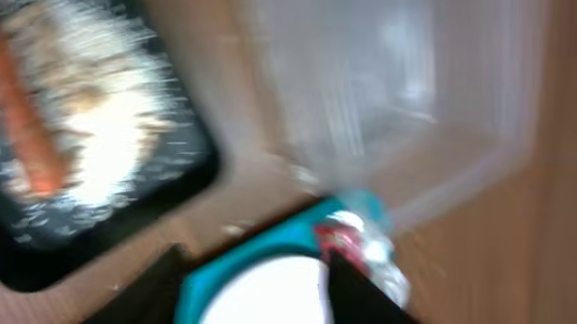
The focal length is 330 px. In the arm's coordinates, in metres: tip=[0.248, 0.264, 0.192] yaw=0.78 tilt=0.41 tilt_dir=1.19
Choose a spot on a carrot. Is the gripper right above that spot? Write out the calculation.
Carrot: at (23, 126)
Spot straight below the gripper: (165, 118)
Error right in the picture ≈ -0.094 m
Error up in the picture ≈ 0.007 m, ignoring height (the point only appears below the landing spot because of the viewpoint)
Picture right, in the arm's axes = (cos(yaw), sin(yaw)) = (cos(0.78), sin(0.78)) = (0.711, 0.703)
Picture up, in the arm's axes = (-sin(yaw), cos(yaw)) = (-0.703, 0.711)
Move = error right · picture right + error up · picture up = -0.094 · (0.711, 0.703) + 0.007 · (-0.703, 0.711) = (-0.072, -0.061) m
New position = tip + move = (0.248, 0.264) + (-0.072, -0.061) = (0.176, 0.203) m
Length of the move = √((-0.072)² + (-0.061)²) = 0.094 m
Lined up (within 0.02 m)? 0.094 ≥ 0.02, so no
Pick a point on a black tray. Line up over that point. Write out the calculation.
Black tray: at (31, 241)
Spot straight below the gripper: (165, 118)
Error right in the picture ≈ -0.112 m
Error up in the picture ≈ -0.095 m
Picture right, in the arm's axes = (cos(yaw), sin(yaw)) = (cos(0.78), sin(0.78)) = (0.711, 0.703)
Picture up, in the arm's axes = (-sin(yaw), cos(yaw)) = (-0.703, 0.711)
Move = error right · picture right + error up · picture up = -0.112 · (0.711, 0.703) + (-0.095) · (-0.703, 0.711) = (-0.013, -0.146) m
New position = tip + move = (0.248, 0.264) + (-0.013, -0.146) = (0.235, 0.118) m
Length of the move = √((-0.013)² + (-0.146)²) = 0.147 m
Lined up before moving (within 0.02 m)? 0.147 ≥ 0.02, so no
